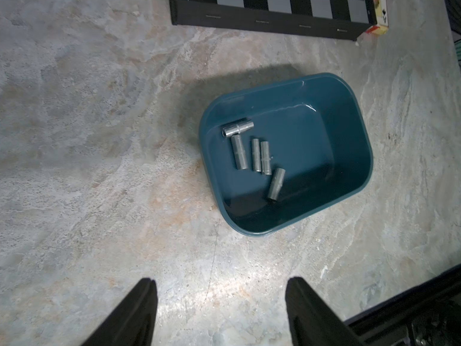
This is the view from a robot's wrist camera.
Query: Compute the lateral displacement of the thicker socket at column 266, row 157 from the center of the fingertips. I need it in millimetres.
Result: Looks like 67 millimetres right.
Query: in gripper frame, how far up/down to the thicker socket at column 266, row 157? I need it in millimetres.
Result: It's 29 millimetres down.
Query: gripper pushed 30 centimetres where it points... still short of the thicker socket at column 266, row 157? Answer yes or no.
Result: No.
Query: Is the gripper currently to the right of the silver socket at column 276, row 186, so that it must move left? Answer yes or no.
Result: No.
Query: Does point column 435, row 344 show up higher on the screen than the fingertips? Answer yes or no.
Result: No.
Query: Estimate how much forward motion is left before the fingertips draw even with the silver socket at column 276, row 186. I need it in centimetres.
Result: Looks like 20.0 centimetres.
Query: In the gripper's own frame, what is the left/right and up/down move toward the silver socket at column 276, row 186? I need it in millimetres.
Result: Shift 82 millimetres right and 65 millimetres down.
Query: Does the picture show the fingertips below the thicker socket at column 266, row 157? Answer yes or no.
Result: Yes.
